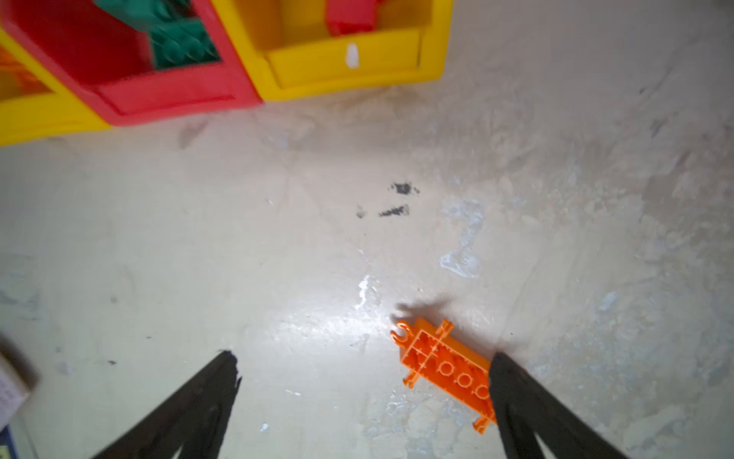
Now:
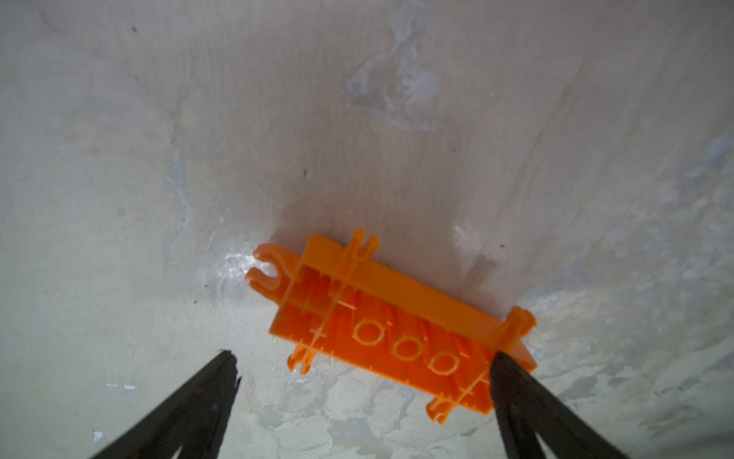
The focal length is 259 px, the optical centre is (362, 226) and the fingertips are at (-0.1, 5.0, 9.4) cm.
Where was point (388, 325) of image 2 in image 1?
[455, 366]
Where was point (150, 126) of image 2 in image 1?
[358, 265]
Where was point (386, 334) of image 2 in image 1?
[454, 370]
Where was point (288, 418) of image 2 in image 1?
[382, 431]
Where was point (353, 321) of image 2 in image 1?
[437, 362]
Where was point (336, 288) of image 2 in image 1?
[433, 344]
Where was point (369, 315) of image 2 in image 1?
[447, 360]
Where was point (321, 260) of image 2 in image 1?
[427, 330]
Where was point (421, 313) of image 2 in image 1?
[472, 362]
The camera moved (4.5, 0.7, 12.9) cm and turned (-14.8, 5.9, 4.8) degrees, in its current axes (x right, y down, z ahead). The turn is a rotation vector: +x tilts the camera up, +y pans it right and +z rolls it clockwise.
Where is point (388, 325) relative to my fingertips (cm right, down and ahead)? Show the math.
Match in image 1: (455, 366)
Lens distortion: small, but non-square pixels can throw off triangulation
Depth by eye ~ 9.5 cm
Right of the camera ~ 0.9 cm
Down from the camera ~ 3.4 cm
Offset = (right, down, depth) - fingertips = (0.9, 3.4, 9.5) - (-0.1, 5.0, 9.4) = (1.0, -1.6, 0.1) cm
Would the fingertips close on that exact spot? maybe
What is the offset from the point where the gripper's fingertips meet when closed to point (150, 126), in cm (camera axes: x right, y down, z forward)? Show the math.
Match in image 1: (358, 265)
Lens distortion: small
With the camera's turn undone = (358, 265) rotated by (14.8, -5.9, -4.8) degrees = (332, 199)
Parallax in x = 332 - 150 = 182 px
Pixels from centre = 332 - 362 = -30 px
Depth = (focal length * move right - pixels from centre * move ahead) / parallax = (259 * 4.5 - (-30) * 12.9) / 182 = (1165.5 - (-387)) / 182 = 1552.5 / 182 = 8.5 cm
Right of the camera ~ -7.0 cm
Down from the camera ~ -3.1 cm
Offset = (right, down, depth) - fingertips = (-7.0, -3.1, 8.5) - (-0.1, 5.0, 9.4) = (-6.9, -8.1, -0.9) cm
Would the fingertips close on that exact spot? no
